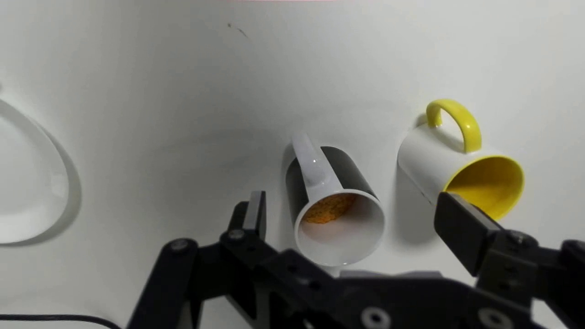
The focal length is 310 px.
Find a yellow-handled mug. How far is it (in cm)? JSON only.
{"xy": [429, 160], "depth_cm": 31.6}
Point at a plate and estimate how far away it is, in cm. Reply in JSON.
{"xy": [27, 183], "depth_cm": 34.0}
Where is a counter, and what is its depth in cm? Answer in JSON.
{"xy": [183, 91], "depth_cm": 31.6}
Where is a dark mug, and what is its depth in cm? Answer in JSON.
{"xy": [351, 181], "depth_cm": 28.7}
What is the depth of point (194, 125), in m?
0.33
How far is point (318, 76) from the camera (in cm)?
32.3
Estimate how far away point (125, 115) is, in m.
0.32
